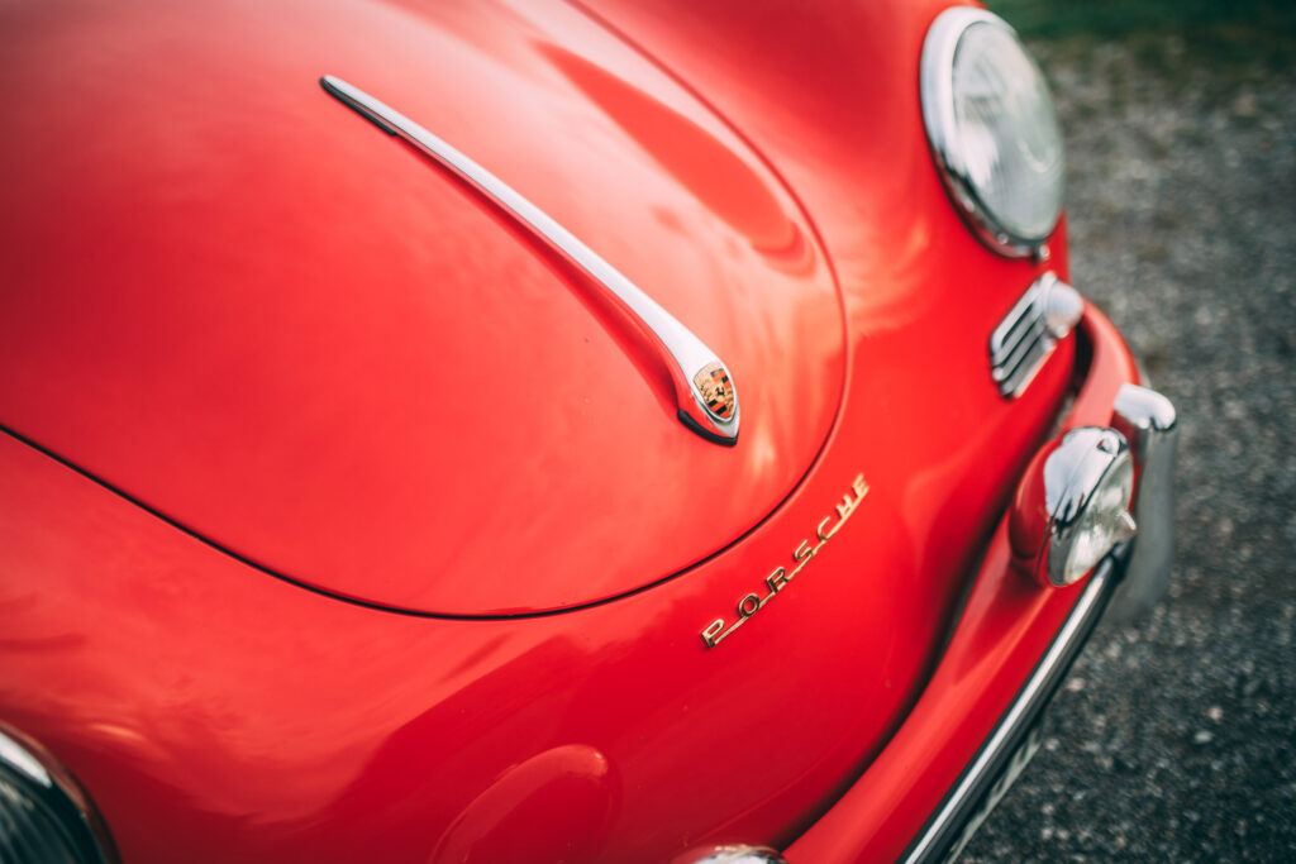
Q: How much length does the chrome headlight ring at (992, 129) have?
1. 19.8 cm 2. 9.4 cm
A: 1. 19.8 cm
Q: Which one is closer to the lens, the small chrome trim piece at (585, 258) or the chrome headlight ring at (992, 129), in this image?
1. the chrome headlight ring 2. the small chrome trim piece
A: 2. the small chrome trim piece
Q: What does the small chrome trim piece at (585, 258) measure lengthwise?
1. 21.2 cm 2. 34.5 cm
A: 2. 34.5 cm
